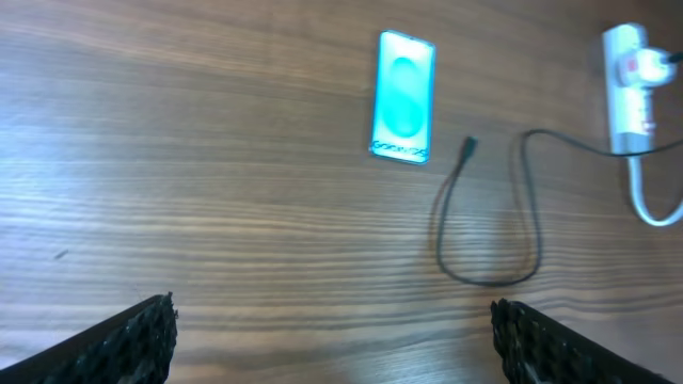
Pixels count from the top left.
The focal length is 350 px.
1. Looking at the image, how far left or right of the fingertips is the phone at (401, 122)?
65 millimetres right.
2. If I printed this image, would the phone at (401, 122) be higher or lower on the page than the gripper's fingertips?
Higher.
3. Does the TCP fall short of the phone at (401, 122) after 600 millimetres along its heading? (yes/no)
No.
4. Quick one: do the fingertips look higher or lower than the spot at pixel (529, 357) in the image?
Higher.
